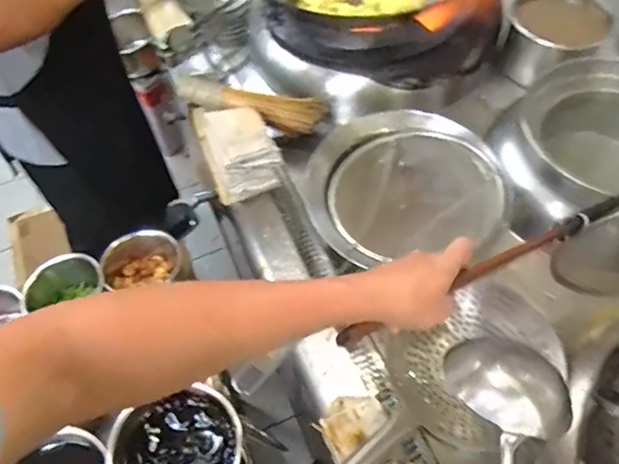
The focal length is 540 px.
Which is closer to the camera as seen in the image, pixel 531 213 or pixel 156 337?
pixel 156 337

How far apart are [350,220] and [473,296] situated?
8.27 inches

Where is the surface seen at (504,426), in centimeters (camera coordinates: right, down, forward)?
(20.2, 20.2, 56.9)

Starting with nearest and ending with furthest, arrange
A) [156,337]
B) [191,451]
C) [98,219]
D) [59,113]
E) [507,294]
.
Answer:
[156,337]
[191,451]
[507,294]
[59,113]
[98,219]

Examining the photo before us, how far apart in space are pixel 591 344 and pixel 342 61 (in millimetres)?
644

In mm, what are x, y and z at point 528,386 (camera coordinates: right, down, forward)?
(238, 169, 600)

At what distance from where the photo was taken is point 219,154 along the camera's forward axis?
0.880 m

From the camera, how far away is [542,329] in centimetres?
75.7

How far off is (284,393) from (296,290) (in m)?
1.049

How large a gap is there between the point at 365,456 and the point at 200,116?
25.22 inches

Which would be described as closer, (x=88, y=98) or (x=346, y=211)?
(x=346, y=211)

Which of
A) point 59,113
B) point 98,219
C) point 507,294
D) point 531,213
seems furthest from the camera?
point 98,219

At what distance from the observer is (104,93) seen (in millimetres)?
1077

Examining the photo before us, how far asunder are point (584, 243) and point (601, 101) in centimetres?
31.2

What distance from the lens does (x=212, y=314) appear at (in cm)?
40.1

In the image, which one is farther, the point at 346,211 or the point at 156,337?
the point at 346,211

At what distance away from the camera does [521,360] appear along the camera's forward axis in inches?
23.95

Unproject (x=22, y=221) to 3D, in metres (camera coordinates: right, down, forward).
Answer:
(-0.960, -0.035, 1.762)

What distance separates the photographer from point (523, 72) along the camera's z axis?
1.100 meters

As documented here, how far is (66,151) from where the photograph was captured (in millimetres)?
1133

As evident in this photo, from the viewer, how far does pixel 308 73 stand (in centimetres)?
116.6

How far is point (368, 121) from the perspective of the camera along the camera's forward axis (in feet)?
2.728

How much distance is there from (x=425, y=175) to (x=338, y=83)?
14.80 inches
